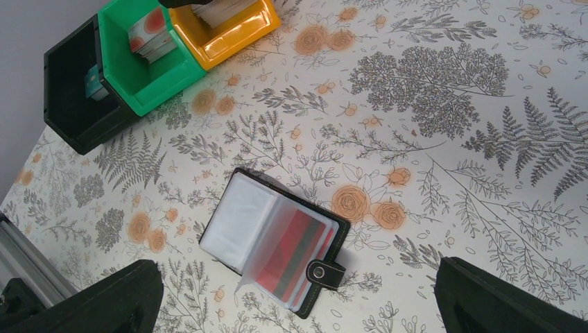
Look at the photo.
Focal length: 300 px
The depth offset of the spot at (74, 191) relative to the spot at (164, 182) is 0.070 metres.
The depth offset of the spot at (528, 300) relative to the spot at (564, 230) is -0.170 metres.
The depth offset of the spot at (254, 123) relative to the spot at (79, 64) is -0.120 metres.
